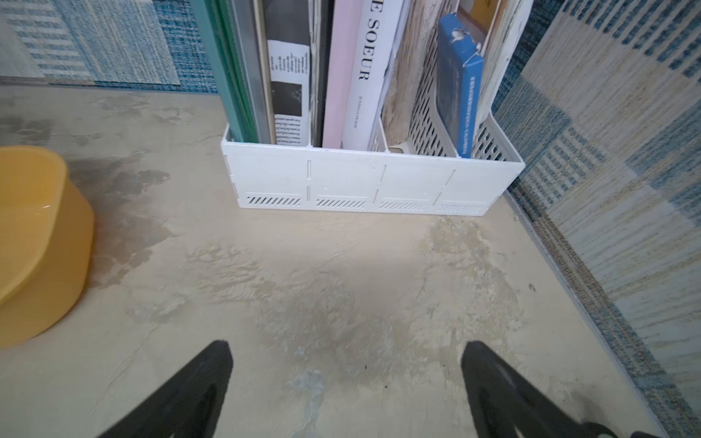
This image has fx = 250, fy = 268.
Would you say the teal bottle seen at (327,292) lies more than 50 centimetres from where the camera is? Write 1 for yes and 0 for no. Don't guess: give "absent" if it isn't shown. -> absent
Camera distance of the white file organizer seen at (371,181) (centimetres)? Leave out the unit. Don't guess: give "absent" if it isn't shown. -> 28.4
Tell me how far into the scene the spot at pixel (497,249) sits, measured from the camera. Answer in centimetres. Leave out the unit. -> 32.2
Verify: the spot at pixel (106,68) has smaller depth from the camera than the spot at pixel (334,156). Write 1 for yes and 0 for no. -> 0
